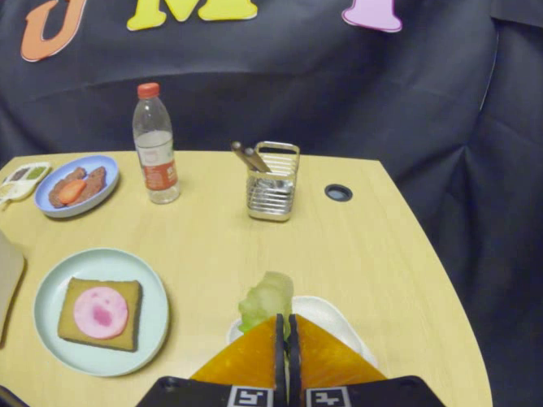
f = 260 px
The straight-line distance between the white tray at (332, 313) and the spot at pixel (188, 115) is 65.2 cm.
Out of the spot at pixel (350, 175) and the white tray at (332, 313), the one further from the camera is the spot at pixel (350, 175).
Out of the spot at pixel (152, 325) and the spot at pixel (298, 255), closest to the camera is the spot at pixel (152, 325).
From the camera's viewpoint, the closer of the spot at pixel (403, 192) and the spot at pixel (336, 299) is the spot at pixel (336, 299).
